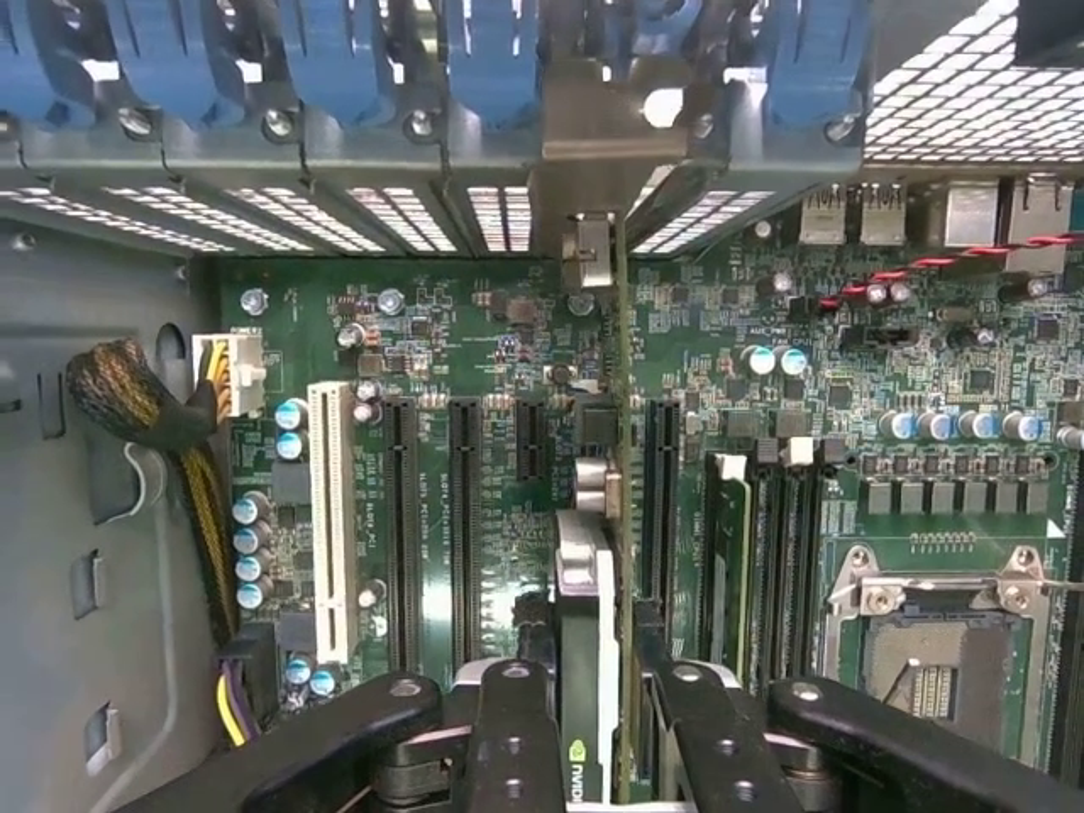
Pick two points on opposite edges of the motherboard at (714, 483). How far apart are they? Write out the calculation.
True size ≈ 27.4 cm
Opposite edges: (231, 448), (1073, 509)
Size in pixels = √((1073 − 231)² + (509 − 448)²) = 844 px
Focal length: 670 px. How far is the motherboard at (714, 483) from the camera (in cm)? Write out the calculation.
Distance from the camera = focal length × true size / size in pixels = 670 × 27.4 / 844 = 21.8 cm
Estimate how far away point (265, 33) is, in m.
0.090
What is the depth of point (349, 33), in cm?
8.1
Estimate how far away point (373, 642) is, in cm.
21.7
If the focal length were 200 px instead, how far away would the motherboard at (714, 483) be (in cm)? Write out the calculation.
Distance from the camera = focal length × true size / size in pixels = 200 × 27.4 / 844 = 6.5 cm
